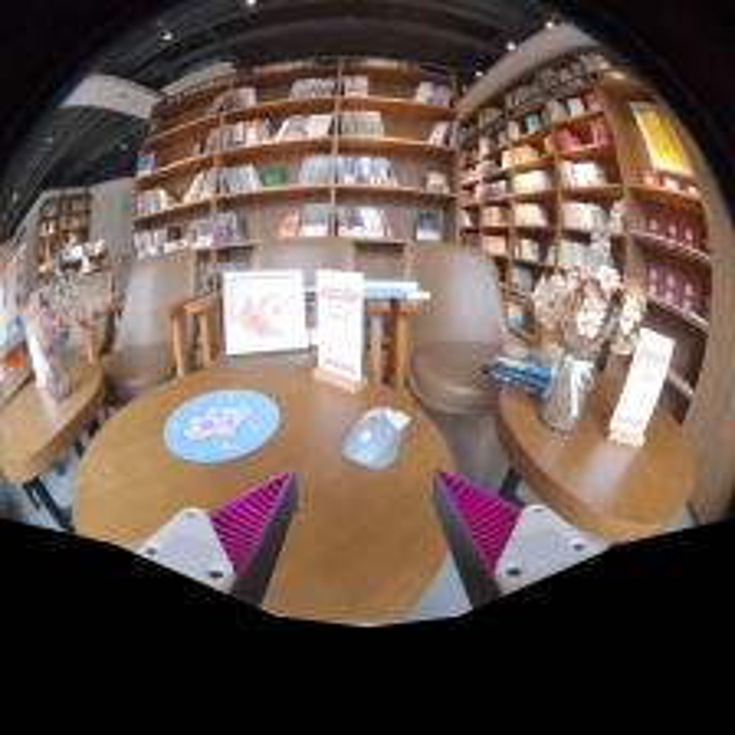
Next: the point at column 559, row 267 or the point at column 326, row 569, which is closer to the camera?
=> The point at column 326, row 569.
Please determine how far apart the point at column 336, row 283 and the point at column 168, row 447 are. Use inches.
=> Roughly 15.3 in.
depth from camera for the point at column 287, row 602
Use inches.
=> Roughly 7.0 in.
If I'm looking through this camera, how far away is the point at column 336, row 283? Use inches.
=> Roughly 19.2 in.
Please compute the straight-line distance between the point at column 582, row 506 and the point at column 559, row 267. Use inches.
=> Roughly 89.6 in.
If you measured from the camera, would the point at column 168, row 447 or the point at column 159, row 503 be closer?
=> The point at column 159, row 503.
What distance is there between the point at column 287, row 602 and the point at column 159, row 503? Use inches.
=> Roughly 7.9 in.
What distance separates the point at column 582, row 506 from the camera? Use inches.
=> Roughly 10.3 in.
